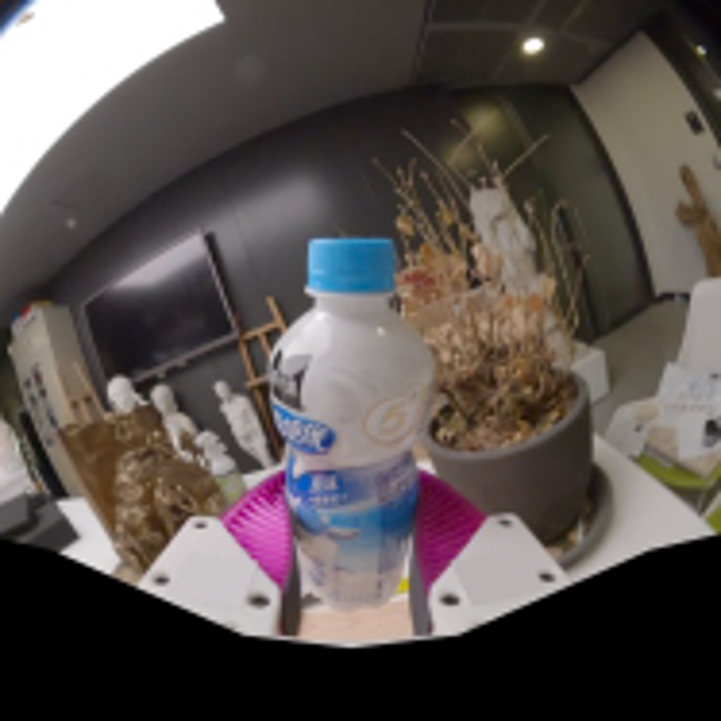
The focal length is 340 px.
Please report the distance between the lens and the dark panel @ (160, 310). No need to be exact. Roughly 238 cm from the viewpoint.
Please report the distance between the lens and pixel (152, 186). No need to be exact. Roughly 218 cm from the viewpoint.
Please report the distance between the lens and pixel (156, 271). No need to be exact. Roughly 233 cm from the viewpoint.
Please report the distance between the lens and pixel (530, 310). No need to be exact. Roughly 34 cm from the viewpoint.
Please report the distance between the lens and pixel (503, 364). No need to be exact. Roughly 36 cm from the viewpoint.
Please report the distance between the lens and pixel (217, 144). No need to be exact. Roughly 208 cm from the viewpoint.
